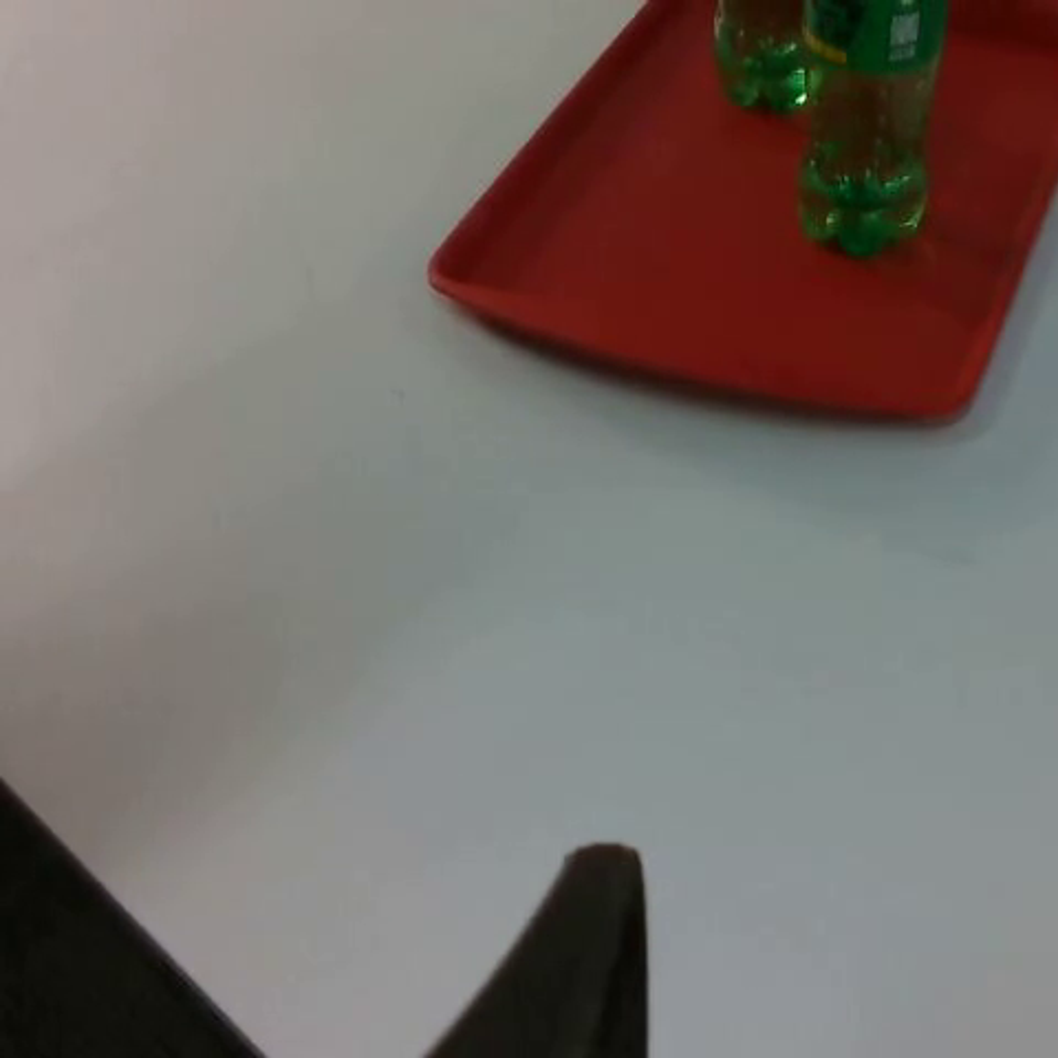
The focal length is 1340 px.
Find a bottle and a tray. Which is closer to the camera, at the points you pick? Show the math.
Bottle: pixel (873, 49), depth ≈ 55.6 cm
Tray: pixel (633, 243), depth ≈ 65.3 cm
Comparison: 55.6 < 65.3
Closer to the camera: bottle
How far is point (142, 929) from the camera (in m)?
0.426
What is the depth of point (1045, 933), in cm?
42.3
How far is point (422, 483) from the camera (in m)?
0.551
